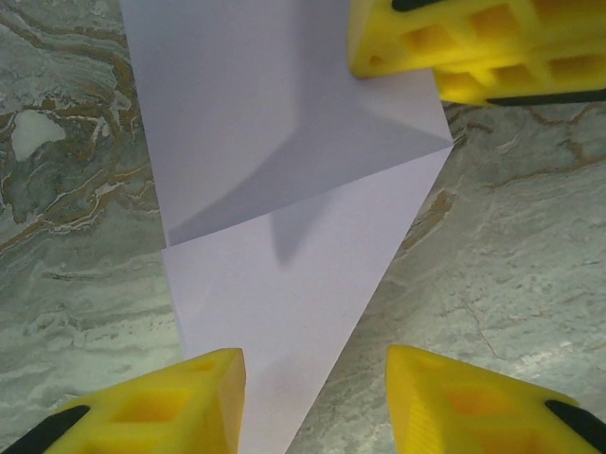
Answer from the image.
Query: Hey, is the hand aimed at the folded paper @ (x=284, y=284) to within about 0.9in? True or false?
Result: true
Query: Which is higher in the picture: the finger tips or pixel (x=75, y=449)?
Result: the finger tips
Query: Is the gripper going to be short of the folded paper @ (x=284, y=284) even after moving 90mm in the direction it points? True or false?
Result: false
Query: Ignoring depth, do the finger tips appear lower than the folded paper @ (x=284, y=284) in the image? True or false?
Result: true
